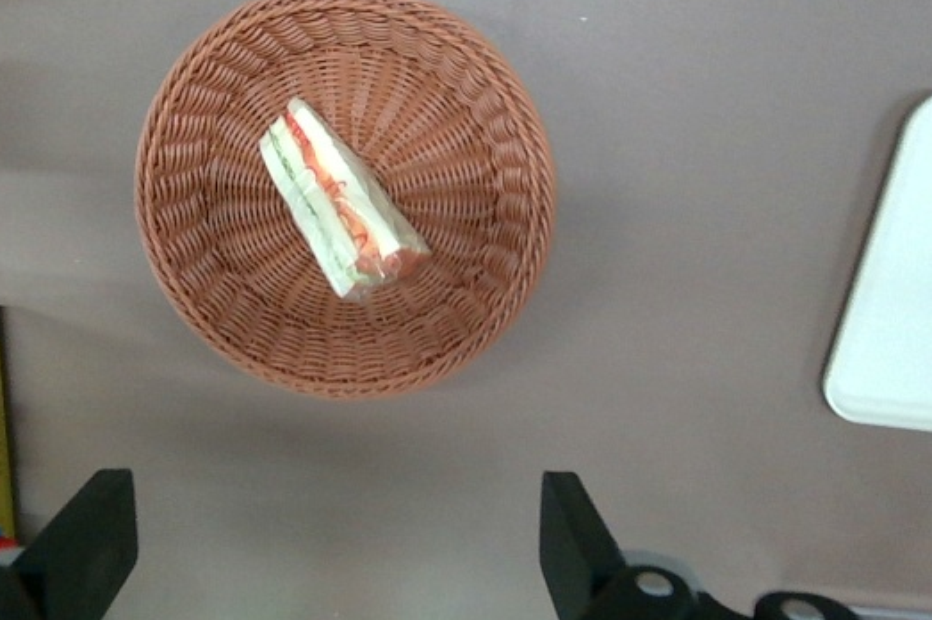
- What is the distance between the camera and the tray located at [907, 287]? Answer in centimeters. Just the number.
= 52.9
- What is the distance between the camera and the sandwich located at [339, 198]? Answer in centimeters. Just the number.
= 43.6
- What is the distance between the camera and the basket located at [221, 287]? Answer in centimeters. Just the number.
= 53.4
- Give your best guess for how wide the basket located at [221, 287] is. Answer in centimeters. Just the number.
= 29.1
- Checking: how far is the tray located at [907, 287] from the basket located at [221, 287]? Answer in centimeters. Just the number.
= 52.9
